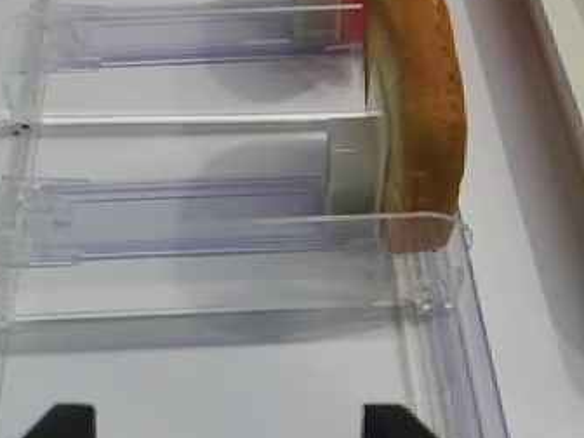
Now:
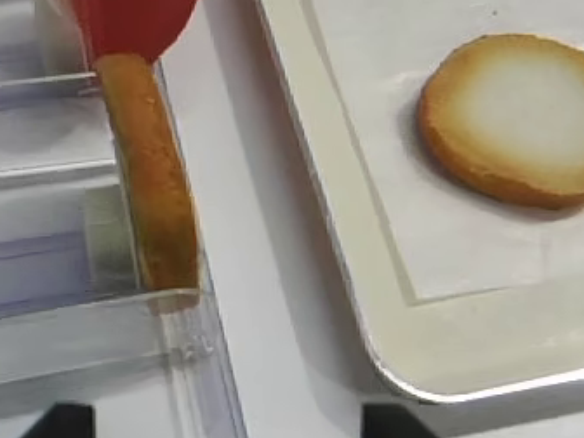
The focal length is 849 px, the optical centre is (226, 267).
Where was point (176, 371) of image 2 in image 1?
[408, 325]
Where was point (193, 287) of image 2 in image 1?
[451, 214]
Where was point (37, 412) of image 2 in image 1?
[262, 344]
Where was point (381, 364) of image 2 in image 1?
out of view
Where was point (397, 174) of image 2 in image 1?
out of view
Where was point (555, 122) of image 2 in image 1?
out of view
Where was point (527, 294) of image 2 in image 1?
out of view
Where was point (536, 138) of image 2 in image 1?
out of view
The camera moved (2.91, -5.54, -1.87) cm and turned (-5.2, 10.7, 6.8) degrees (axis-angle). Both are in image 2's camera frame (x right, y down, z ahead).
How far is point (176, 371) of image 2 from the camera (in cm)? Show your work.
Match in image 1: (408, 325)
Lens distortion: small
Corrected for the turn = (408, 325) rotated by (5.2, -10.7, -6.8) degrees = (248, 235)
Disparity in y = 235 - 371 = -136 px
Pixels from centre = 235 - 267 = -32 px
Depth = (focal length * move down - pixels from centre * move ahead) / disparity = (849 * (-5.54) - (-32) * (-1.87)) / (-136) = (-4703.46 - 59.84) / (-136) = -4763.3 / (-136) = 35.0 cm
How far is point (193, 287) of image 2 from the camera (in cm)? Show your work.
Match in image 1: (451, 214)
Lens distortion: small
Corrected for the turn = (451, 214) rotated by (5.2, -10.7, -6.8) degrees = (277, 122)
Disparity in y = 122 - 287 = -165 px
Pixels from centre = 122 - 267 = -145 px
Depth = (focal length * move down - pixels from centre * move ahead) / disparity = (849 * (-5.54) - (-145) * (-1.87)) / (-165) = (-4703.46 - 271.15) / (-165) = -4974.61 / (-165) = 30.1 cm
